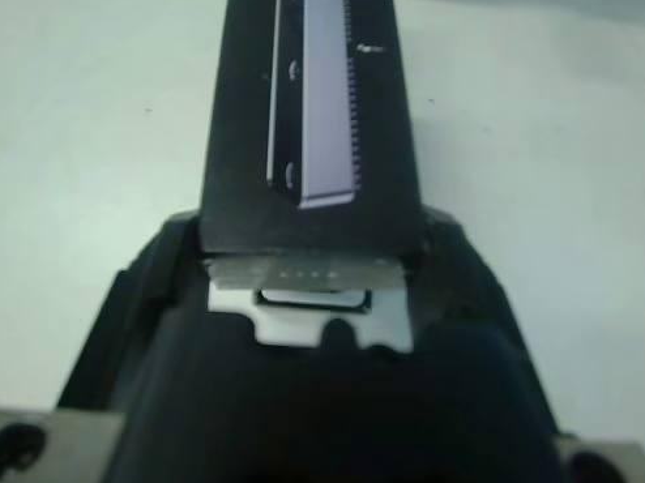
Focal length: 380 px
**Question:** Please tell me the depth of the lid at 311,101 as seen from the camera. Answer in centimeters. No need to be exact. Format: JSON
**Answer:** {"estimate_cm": 11}

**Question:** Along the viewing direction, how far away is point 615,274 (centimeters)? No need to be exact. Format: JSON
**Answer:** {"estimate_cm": 18}

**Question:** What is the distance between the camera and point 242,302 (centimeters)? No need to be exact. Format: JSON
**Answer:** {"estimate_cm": 17}

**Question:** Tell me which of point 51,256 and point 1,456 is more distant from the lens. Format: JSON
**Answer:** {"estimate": "point 51,256"}

